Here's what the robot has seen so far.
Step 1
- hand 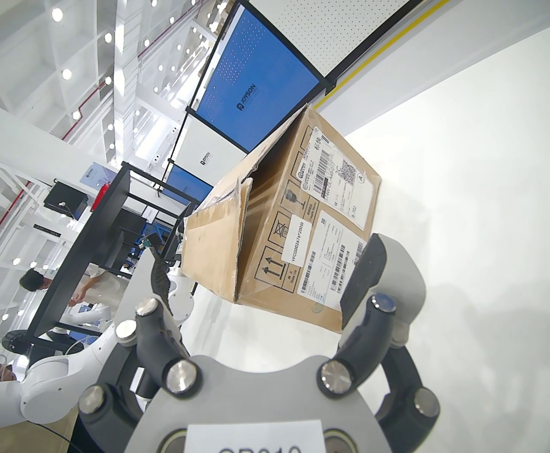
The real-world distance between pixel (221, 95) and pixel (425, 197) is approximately 2.8 m.
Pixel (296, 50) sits 1.8 m from the camera.
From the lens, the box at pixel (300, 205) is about 0.2 m away.
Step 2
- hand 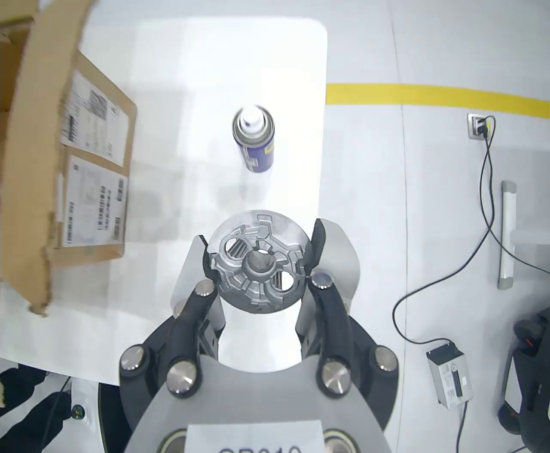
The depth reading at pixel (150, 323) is 0.3 m.
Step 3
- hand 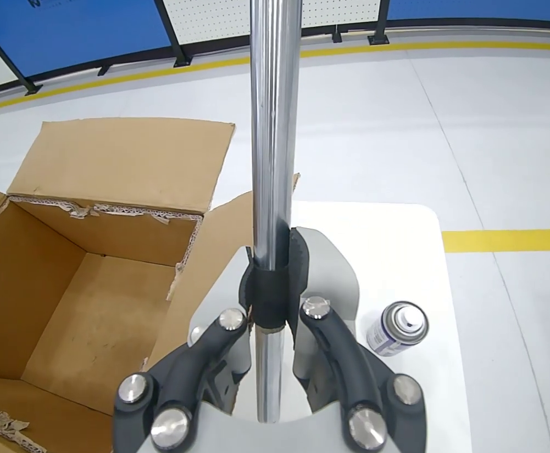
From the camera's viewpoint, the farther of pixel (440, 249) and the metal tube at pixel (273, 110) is pixel (440, 249).
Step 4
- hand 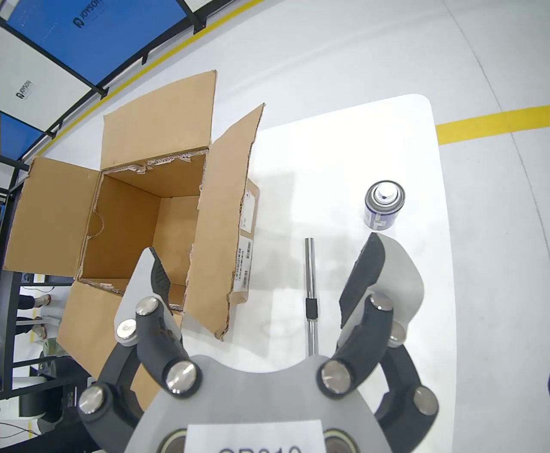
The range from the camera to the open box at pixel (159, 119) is 0.3 m.
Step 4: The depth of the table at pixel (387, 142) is 0.3 m.
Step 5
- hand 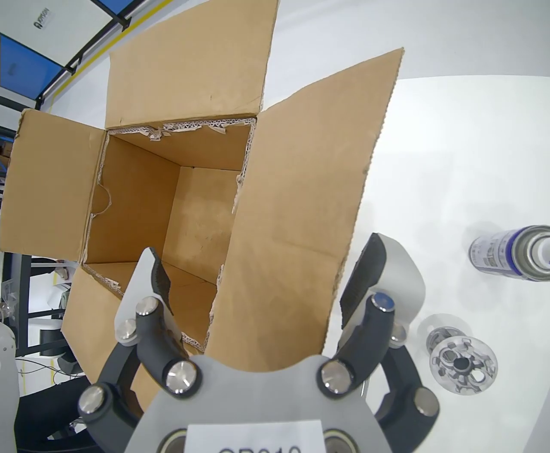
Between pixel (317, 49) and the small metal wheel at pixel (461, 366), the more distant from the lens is pixel (317, 49).
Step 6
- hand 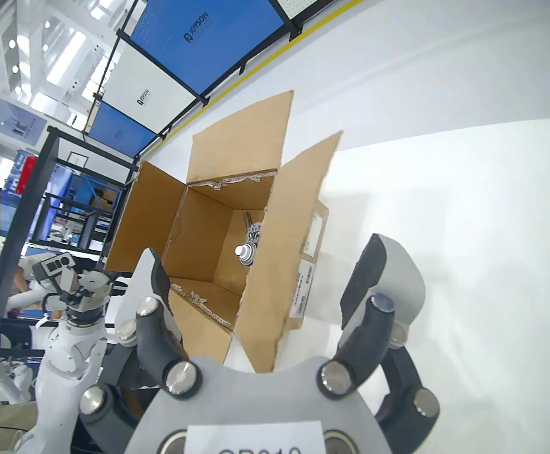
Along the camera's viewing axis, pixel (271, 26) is 1.8 m out.
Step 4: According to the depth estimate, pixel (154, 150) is 0.3 m from the camera.
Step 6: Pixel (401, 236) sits 0.3 m from the camera.
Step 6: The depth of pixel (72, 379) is 0.4 m.
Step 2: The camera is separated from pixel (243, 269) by 0.1 m.
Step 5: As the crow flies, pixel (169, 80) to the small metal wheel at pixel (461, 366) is 0.4 m.
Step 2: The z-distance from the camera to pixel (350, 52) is 0.9 m.
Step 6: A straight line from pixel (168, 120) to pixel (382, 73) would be 3.2 m long.
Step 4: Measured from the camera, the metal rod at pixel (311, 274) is 0.4 m away.
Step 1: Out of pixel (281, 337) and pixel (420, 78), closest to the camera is pixel (281, 337).
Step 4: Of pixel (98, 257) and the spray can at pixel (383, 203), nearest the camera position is the spray can at pixel (383, 203).
